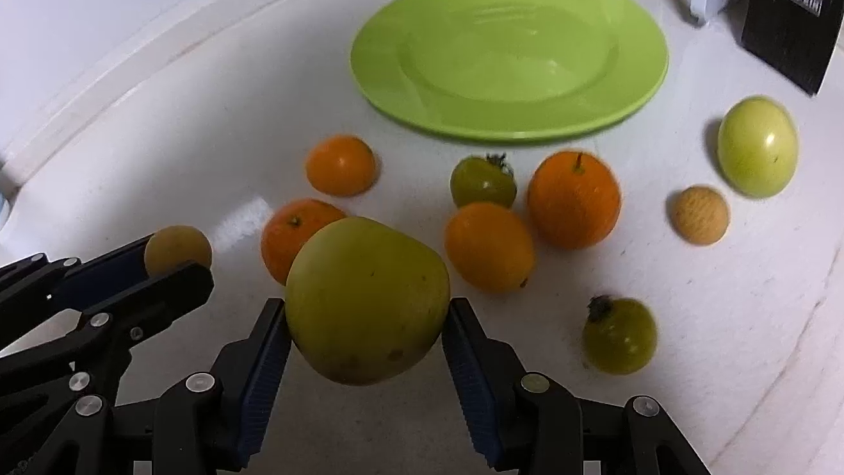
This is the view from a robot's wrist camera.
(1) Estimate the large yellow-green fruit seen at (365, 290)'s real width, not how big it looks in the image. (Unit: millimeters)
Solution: 43
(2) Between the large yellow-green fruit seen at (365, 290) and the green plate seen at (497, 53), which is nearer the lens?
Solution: large yellow-green fruit
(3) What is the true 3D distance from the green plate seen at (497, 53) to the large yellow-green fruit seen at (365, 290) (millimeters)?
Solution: 208
